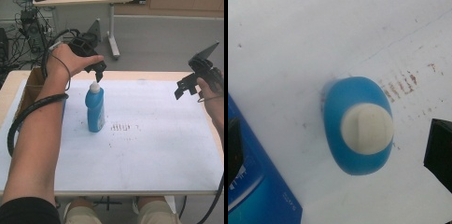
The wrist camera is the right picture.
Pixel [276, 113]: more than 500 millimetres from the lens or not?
No
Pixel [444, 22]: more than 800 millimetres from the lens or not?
No
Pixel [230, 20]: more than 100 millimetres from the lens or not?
Yes
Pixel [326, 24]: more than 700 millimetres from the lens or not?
No
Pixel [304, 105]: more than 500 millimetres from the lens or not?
No
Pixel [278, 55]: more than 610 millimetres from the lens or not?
No
